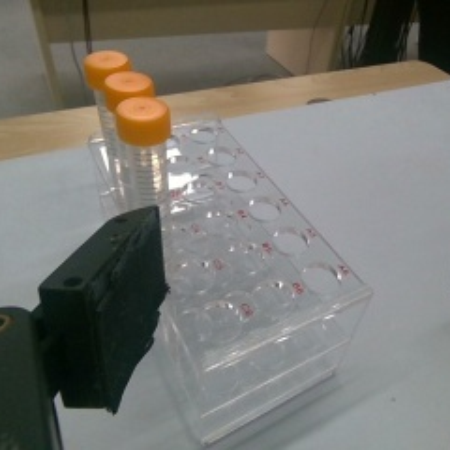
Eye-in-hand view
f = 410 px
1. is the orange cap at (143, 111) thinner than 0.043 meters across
Yep
